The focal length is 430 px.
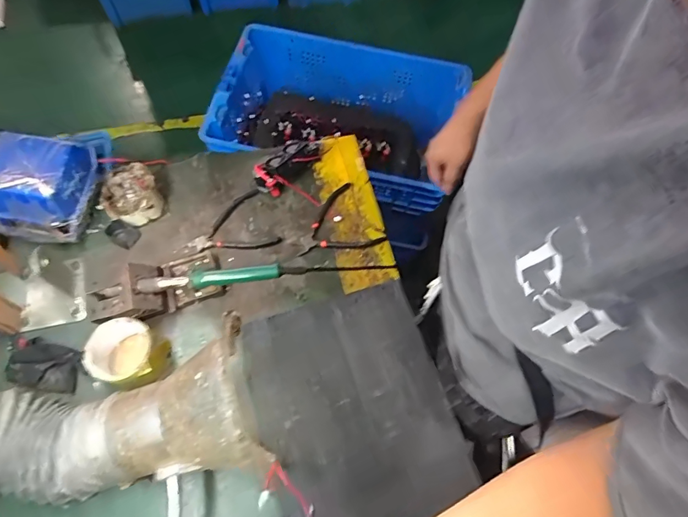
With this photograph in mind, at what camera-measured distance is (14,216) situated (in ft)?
2.010

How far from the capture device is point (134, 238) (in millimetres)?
697

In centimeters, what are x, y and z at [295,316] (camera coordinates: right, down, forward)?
(-7.4, 8.8, 65.8)

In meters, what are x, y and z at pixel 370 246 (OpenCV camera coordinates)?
(0.044, -0.020, 0.716)

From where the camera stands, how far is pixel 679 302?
7.77 inches

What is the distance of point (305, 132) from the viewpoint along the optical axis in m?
1.037

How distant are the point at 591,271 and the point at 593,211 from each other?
3.4cm

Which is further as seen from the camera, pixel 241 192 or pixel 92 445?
pixel 241 192

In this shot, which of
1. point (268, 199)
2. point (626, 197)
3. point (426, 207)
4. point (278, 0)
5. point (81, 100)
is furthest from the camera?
point (278, 0)

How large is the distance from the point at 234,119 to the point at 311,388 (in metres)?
0.735

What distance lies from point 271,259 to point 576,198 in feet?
1.713

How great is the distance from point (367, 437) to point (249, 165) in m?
0.488

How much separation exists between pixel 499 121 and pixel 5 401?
23.60 inches

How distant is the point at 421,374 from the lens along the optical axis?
63.3cm

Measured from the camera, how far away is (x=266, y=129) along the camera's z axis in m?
1.055

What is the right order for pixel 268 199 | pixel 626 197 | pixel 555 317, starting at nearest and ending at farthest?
pixel 626 197
pixel 555 317
pixel 268 199

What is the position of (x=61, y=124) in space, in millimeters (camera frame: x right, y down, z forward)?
(-1087, -517, 1659)

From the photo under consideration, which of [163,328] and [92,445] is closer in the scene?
[92,445]

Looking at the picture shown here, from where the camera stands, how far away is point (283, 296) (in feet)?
2.222

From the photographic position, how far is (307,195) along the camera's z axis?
28.62 inches

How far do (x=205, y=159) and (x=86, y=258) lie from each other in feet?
0.811

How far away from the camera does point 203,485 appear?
1.866 ft
